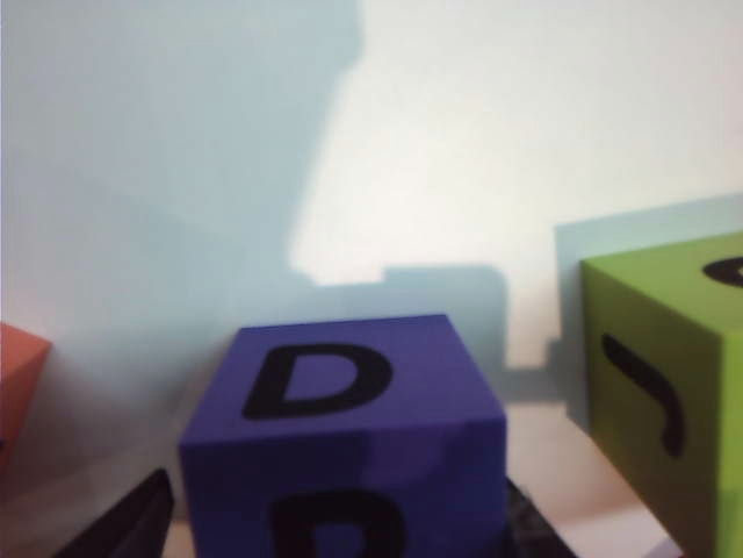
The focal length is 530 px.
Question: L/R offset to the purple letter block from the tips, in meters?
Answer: right 0.002 m

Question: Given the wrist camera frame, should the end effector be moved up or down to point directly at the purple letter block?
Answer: up

